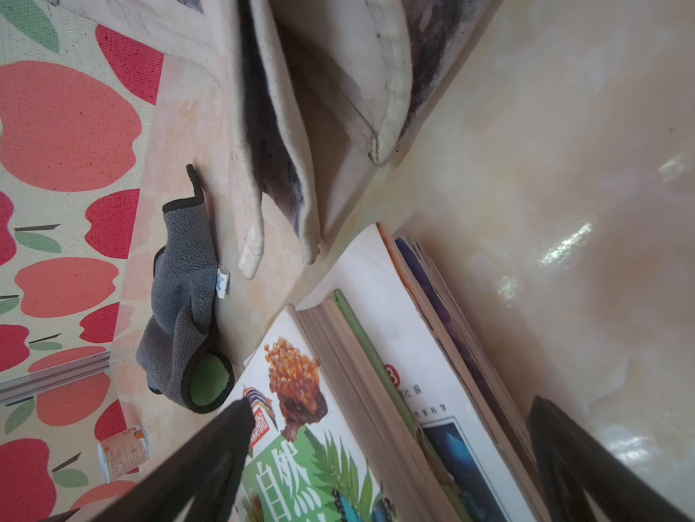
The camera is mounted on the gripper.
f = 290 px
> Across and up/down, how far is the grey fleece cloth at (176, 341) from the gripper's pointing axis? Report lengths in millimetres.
left by 218 millimetres and down by 120 millimetres
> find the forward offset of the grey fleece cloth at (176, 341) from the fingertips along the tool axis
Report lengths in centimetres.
16.6 centimetres
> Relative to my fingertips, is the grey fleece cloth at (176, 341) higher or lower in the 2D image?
higher
